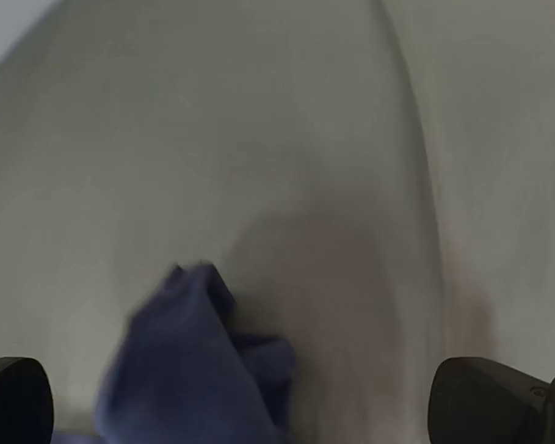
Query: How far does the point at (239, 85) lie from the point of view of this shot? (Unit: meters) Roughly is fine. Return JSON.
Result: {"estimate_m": 0.17}
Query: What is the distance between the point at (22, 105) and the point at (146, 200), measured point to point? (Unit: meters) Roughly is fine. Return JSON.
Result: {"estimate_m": 0.31}
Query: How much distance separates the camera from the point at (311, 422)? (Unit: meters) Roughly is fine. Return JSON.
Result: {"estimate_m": 0.11}
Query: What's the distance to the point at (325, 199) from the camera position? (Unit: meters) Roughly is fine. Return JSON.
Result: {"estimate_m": 0.13}
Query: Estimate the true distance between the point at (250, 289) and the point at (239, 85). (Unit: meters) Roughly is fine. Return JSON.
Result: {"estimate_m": 0.11}
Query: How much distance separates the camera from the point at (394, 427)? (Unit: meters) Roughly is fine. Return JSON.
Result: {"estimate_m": 0.10}
